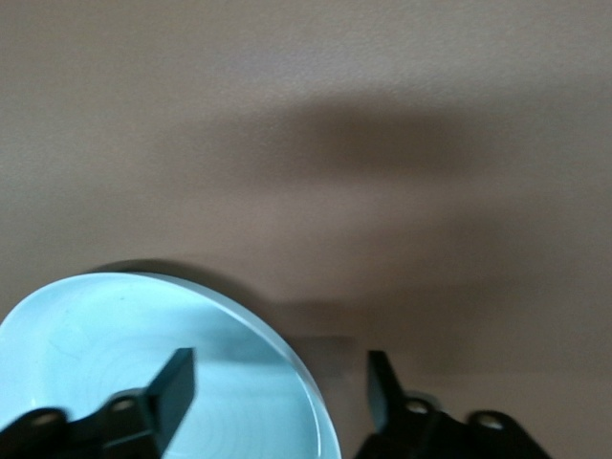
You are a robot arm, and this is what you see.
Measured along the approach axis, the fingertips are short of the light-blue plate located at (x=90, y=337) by 2.3 cm.
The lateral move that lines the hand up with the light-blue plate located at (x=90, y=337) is 9.9 cm to the left.
